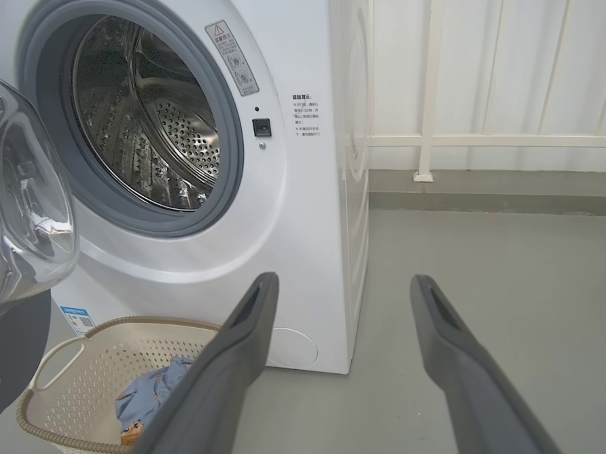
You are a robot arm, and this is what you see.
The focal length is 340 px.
**Question:** Estimate depth: the spot at [109, 382].
[A] 61 cm [B] 34 cm
**Answer:** A

**Question:** Estimate depth: the spot at [134, 293].
[A] 135 cm [B] 90 cm [C] 40 cm [D] 60 cm
**Answer:** D

**Question:** Estimate depth: the spot at [454, 8].
[A] 95 cm [B] 49 cm
**Answer:** A

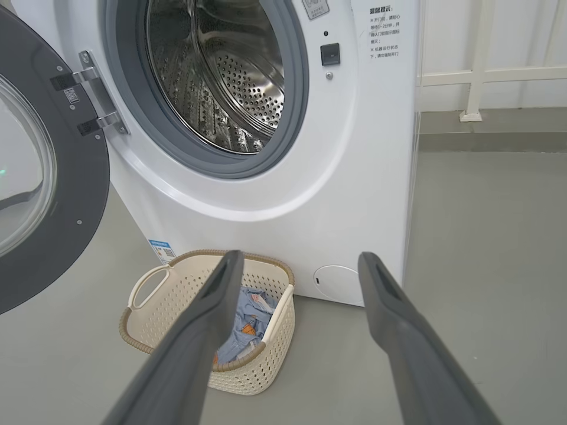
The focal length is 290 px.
**Question:** Estimate depth: the spot at [107, 358].
[A] 19 cm [B] 59 cm [C] 11 cm [D] 34 cm
**Answer:** B

**Question:** Estimate depth: the spot at [538, 387].
[A] 12 cm [B] 22 cm [C] 6 cm [D] 40 cm
**Answer:** D

**Question:** Estimate depth: the spot at [387, 218].
[A] 156 cm [B] 40 cm [C] 20 cm [D] 79 cm
**Answer:** B

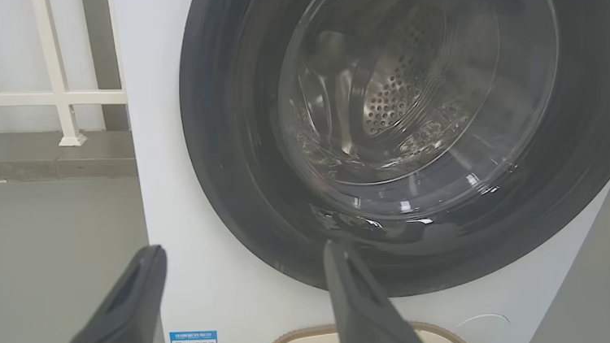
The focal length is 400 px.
**Question:** Estimate depth: the spot at [254, 196].
[A] 90 cm [B] 41 cm
**Answer:** B

**Question:** Estimate depth: the spot at [229, 316].
[A] 30 cm [B] 51 cm
**Answer:** B

**Question:** Estimate depth: the spot at [374, 106].
[A] 48 cm [B] 12 cm [C] 24 cm [D] 6 cm
**Answer:** A

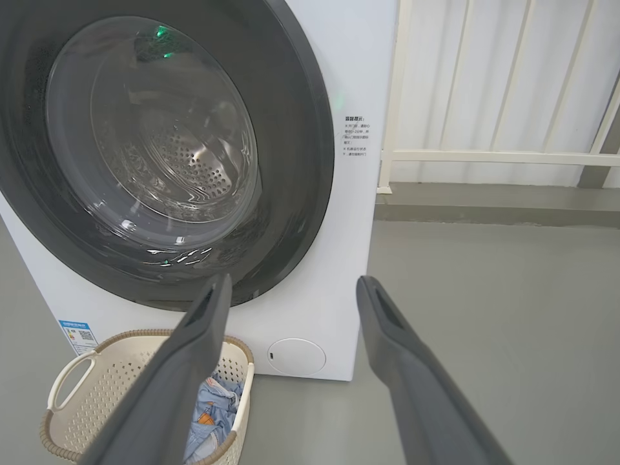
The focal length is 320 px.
**Question:** Estimate depth: the spot at [440, 179].
[A] 20 cm [B] 38 cm [C] 135 cm [D] 72 cm
**Answer:** C

**Question:** Estimate depth: the spot at [454, 298].
[A] 120 cm [B] 83 cm
**Answer:** B

**Question:** Estimate depth: the spot at [352, 270].
[A] 47 cm [B] 70 cm
**Answer:** A

